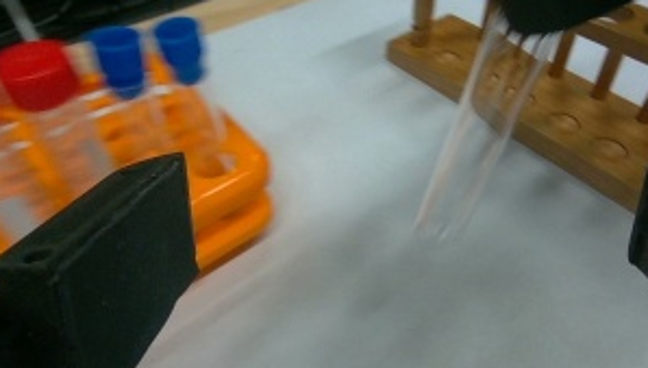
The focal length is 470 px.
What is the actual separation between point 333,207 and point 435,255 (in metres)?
0.058

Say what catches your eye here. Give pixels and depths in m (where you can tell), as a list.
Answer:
- wooden rack [603,81]: 0.265 m
- clear glass tube [472,129]

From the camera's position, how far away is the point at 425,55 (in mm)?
315

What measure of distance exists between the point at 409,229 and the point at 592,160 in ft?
0.350

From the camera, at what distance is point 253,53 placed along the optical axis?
35.7 cm

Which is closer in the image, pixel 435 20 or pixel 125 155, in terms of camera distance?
pixel 125 155

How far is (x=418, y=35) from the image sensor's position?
1.042 ft

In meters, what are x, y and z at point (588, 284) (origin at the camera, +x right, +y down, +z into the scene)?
(0.121, 0.046, 0.208)

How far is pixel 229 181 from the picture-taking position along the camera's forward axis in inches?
7.93

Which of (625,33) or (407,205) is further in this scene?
(407,205)

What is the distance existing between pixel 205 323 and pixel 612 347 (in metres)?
0.171

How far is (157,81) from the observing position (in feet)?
0.830

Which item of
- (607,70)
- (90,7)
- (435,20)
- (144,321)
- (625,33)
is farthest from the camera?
(90,7)

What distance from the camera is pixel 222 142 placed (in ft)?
0.651

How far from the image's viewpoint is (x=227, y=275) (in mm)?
225

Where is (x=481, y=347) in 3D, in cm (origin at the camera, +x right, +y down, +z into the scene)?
(6.5, 6.7, 19.3)

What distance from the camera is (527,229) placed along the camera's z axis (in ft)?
0.757

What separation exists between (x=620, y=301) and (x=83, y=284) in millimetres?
217
